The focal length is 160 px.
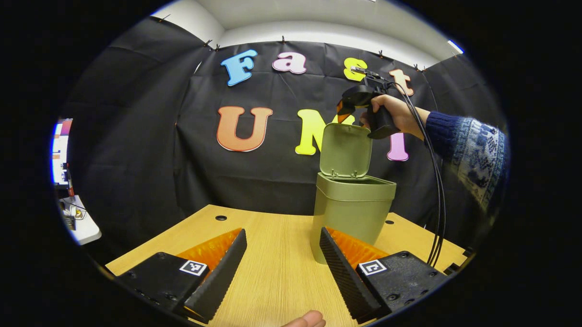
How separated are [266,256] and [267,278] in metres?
0.093

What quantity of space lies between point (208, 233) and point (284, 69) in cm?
103.5

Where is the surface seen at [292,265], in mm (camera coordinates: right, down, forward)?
(6, 307, 324)

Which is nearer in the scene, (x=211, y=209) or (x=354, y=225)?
(x=354, y=225)

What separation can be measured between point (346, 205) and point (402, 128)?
0.219 metres

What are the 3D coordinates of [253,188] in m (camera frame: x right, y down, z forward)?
(-0.196, 0.144, 0.767)

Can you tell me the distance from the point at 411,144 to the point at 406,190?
32.3 centimetres

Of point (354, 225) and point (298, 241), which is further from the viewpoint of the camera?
point (298, 241)

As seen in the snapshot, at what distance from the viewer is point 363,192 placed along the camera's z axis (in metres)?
0.296

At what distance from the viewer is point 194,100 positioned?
69.6 centimetres

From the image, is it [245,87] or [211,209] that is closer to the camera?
[211,209]

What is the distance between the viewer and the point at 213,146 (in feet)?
2.429

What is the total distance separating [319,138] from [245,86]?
1.839 feet

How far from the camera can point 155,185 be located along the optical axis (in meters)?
0.553

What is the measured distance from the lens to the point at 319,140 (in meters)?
0.817

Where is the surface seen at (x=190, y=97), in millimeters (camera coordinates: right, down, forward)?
(-589, -451, 684)

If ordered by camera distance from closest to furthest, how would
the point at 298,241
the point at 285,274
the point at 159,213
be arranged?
the point at 285,274, the point at 298,241, the point at 159,213

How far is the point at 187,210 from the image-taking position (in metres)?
0.736

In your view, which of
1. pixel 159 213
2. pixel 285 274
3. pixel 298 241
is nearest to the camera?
pixel 285 274

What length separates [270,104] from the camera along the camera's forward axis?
800 millimetres

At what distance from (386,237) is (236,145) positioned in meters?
0.858

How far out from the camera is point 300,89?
80.7 cm

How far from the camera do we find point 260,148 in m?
0.781
